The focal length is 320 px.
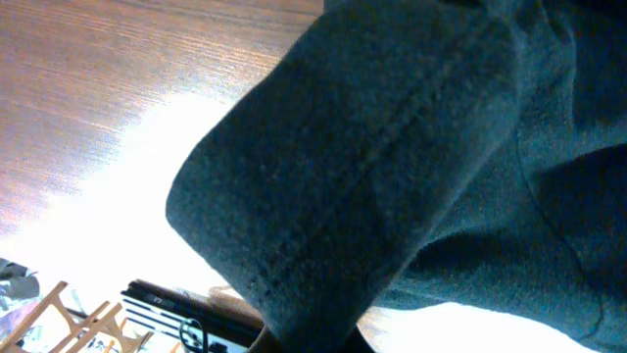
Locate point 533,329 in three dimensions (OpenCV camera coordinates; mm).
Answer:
(186, 130, 268)

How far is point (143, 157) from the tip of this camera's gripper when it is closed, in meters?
0.26

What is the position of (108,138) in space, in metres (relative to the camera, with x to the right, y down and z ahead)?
(-0.194, -0.036, 0.296)

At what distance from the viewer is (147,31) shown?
0.761 ft

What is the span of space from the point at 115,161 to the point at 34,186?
14.7cm

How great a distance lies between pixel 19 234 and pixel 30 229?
1.40 inches

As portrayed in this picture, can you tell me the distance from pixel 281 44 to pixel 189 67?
3.02 inches

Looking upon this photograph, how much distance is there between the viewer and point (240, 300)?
0.36 metres

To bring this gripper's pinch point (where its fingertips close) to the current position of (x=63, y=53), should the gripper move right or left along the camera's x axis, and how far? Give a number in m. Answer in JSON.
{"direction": "left", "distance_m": 0.209}

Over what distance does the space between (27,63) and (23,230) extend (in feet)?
0.87

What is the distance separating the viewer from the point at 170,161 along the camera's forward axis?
28.8 centimetres

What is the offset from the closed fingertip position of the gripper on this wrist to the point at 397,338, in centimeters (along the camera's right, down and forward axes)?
(8.5, 13.0, 22.5)

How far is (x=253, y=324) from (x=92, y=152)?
25.6 cm

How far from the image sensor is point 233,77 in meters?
0.23

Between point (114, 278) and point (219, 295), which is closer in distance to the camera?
point (219, 295)

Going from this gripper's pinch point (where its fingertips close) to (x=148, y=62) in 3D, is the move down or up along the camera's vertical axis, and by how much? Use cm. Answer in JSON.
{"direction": "up", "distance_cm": 12.3}

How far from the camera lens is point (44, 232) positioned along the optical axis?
1.347 feet

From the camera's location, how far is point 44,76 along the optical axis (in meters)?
0.28

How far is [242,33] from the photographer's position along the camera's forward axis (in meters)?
0.21

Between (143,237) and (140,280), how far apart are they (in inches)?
3.31

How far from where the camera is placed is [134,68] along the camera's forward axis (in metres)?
0.25

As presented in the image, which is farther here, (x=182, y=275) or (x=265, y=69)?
(x=182, y=275)

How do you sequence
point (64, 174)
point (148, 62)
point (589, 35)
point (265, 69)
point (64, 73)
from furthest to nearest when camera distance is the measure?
point (64, 174) → point (64, 73) → point (148, 62) → point (265, 69) → point (589, 35)

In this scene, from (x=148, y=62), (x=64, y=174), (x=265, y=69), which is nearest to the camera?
(x=265, y=69)

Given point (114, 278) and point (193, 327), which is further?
point (114, 278)

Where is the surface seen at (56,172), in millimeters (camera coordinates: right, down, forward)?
(-282, -6, 343)

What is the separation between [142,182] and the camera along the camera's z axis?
31.2 centimetres
